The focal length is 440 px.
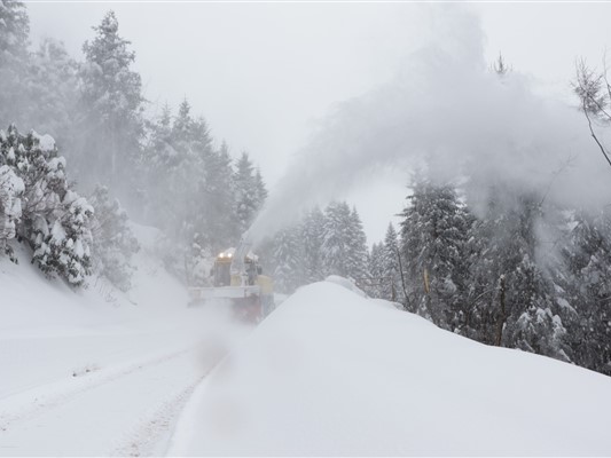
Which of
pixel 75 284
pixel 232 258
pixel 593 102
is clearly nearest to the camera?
pixel 593 102

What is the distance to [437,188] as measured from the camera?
21453mm

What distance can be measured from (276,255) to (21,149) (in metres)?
35.9

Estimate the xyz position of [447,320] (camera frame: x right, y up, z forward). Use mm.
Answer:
(6594, -4233, 20737)

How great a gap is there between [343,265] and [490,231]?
123 feet

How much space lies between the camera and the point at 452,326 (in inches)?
808

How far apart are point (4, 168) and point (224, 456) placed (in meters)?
12.3

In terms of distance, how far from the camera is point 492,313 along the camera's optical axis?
15.3m

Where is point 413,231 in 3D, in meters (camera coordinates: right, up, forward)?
(5.91, -0.16, 24.51)

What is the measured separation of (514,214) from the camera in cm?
1303

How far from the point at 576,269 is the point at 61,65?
3826 cm

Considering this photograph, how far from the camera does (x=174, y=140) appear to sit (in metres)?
37.5

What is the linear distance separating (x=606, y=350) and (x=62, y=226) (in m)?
17.7

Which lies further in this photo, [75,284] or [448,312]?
[448,312]

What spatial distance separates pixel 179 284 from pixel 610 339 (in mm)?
27652

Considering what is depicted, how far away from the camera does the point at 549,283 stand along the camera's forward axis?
13.5 metres

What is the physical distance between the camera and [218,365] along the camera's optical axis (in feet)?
26.5

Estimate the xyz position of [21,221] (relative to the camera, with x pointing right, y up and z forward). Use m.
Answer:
(-9.23, 0.24, 14.30)

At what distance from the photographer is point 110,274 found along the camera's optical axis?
21.5 meters

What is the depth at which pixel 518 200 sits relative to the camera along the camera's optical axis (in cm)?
1261

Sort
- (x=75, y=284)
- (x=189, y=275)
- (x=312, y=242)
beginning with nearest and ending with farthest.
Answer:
(x=75, y=284) → (x=189, y=275) → (x=312, y=242)

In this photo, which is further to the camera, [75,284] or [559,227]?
[75,284]
